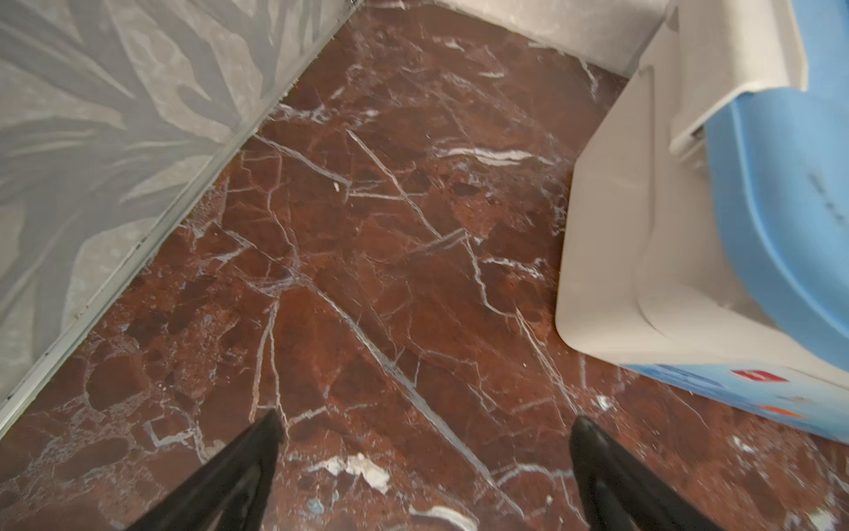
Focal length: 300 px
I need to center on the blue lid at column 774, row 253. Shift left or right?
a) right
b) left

a

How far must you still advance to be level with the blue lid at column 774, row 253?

0.5 inches

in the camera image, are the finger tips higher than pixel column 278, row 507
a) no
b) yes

b

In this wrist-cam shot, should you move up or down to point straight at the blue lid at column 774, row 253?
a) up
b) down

a

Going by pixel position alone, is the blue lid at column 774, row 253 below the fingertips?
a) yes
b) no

b

